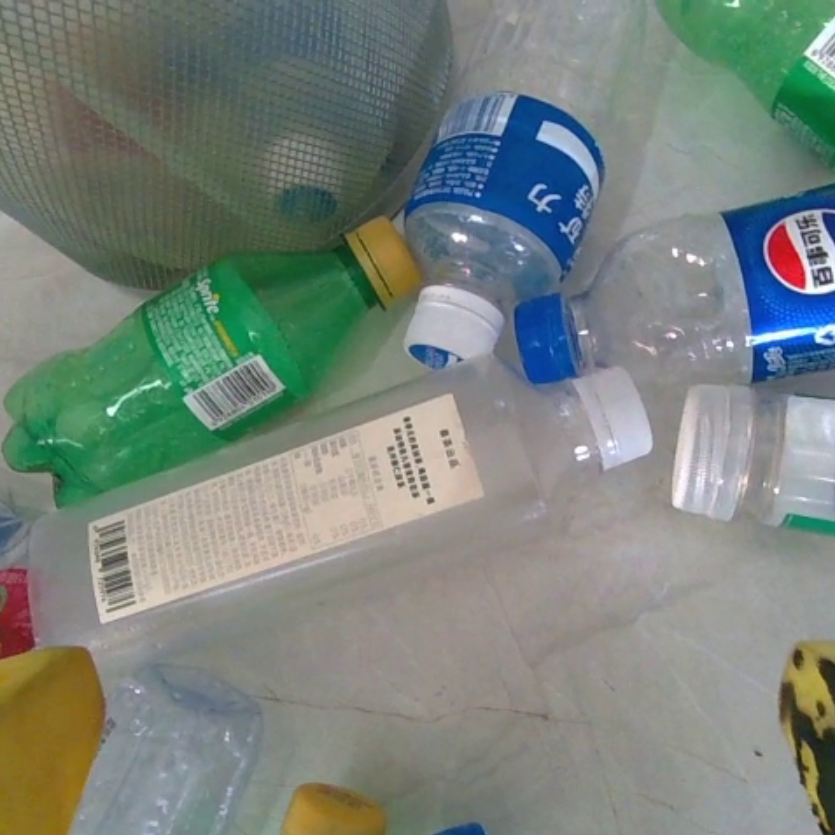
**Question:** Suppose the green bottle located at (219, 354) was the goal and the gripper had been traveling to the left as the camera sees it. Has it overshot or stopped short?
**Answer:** stopped short

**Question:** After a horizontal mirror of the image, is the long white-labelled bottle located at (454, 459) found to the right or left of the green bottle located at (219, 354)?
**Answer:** left

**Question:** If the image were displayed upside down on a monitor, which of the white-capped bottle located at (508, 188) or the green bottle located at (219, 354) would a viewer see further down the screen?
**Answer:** the white-capped bottle

